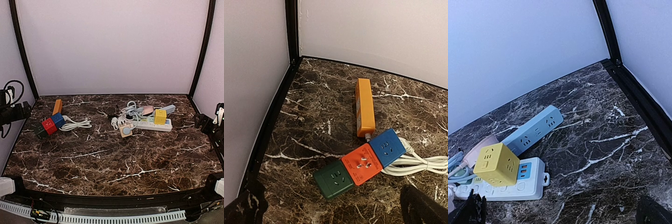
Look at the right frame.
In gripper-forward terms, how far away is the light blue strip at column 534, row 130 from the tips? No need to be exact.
0.26 m

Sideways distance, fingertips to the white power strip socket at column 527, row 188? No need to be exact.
left 0.07 m

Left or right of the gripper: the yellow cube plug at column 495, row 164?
left

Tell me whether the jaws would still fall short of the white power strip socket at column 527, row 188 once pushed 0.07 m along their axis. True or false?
true

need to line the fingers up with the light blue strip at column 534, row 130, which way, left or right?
left

